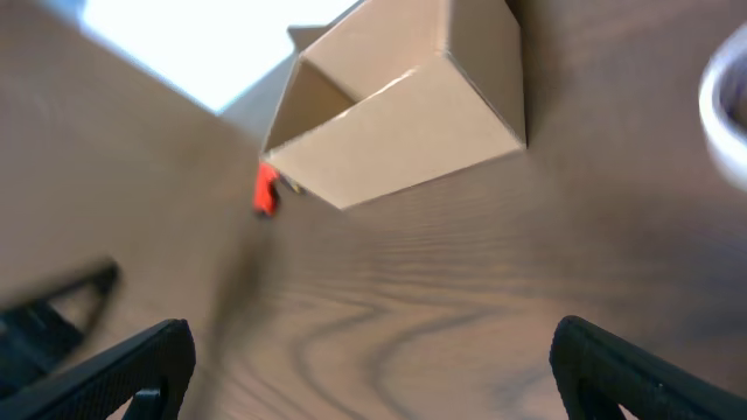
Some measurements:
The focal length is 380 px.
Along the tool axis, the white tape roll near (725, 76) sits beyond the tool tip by 11.2 cm.
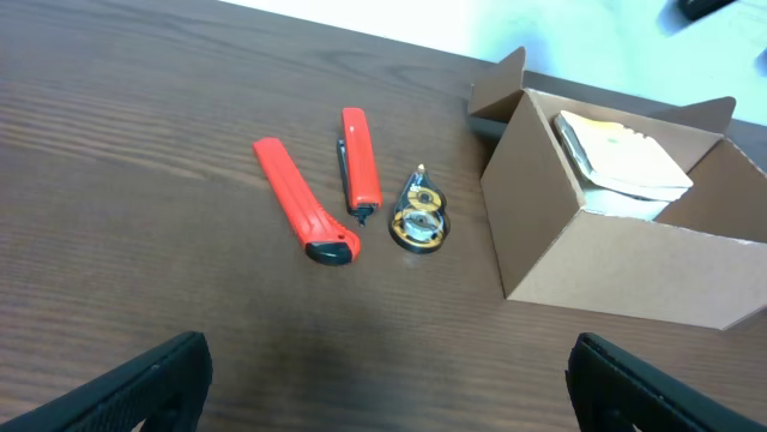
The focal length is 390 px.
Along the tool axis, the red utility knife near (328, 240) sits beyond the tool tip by 16.2 cm.
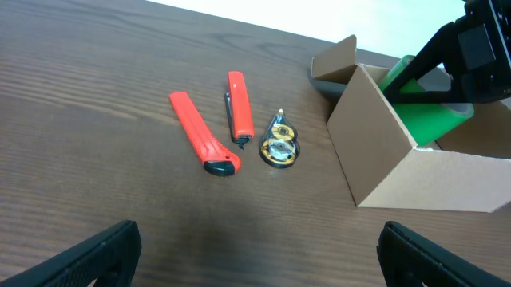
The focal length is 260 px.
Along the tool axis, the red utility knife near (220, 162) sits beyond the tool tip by 15.9 cm.
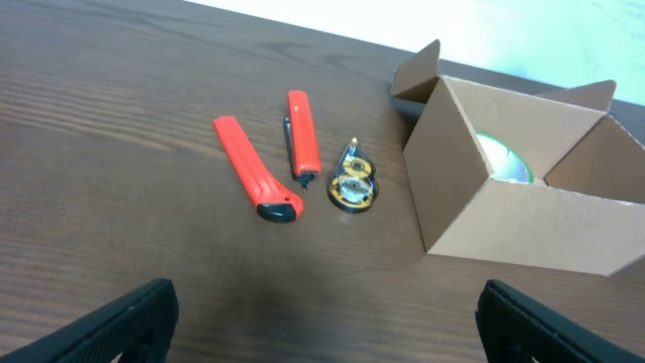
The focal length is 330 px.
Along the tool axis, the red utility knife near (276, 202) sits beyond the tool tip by 16.2 cm.
